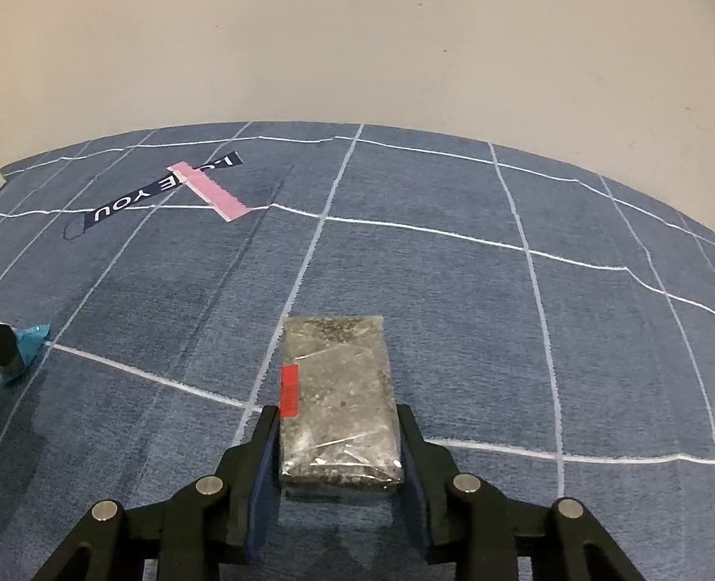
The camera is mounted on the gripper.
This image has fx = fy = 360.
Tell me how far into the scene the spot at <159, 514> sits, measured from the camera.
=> 62 millimeters
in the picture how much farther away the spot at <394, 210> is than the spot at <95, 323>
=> 70 millimeters
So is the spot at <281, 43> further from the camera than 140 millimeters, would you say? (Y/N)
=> Y
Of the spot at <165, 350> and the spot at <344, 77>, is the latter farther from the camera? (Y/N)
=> Y
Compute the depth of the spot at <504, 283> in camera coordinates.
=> 180 millimeters
